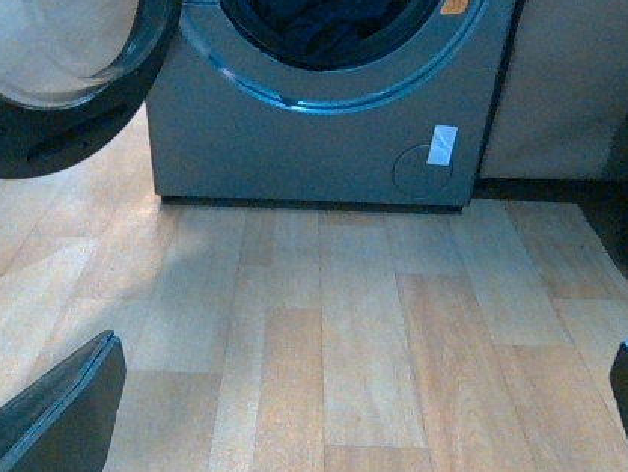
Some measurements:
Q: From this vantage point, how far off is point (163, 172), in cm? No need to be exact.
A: 113
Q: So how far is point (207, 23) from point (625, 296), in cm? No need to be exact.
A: 84
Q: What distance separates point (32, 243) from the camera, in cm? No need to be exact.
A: 105
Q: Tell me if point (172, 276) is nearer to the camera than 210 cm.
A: Yes.
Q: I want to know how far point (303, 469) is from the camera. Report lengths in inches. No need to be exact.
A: 28
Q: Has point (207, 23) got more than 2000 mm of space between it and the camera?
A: No.
